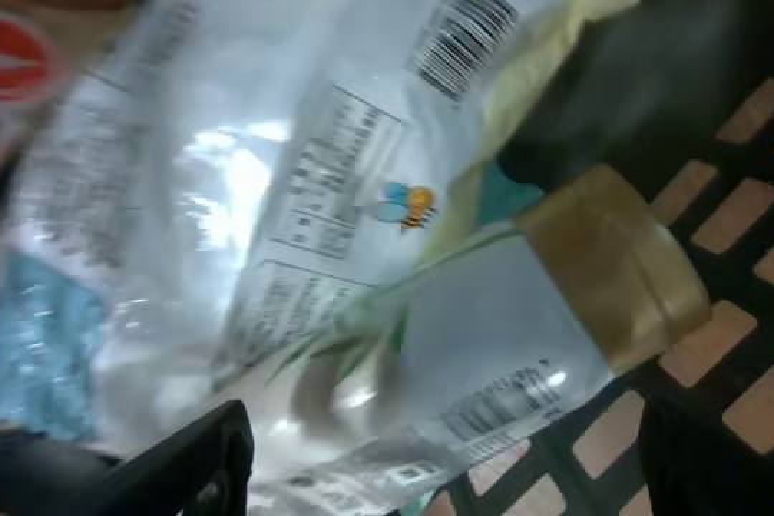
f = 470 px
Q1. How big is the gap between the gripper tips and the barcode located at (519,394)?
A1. 21 mm away.

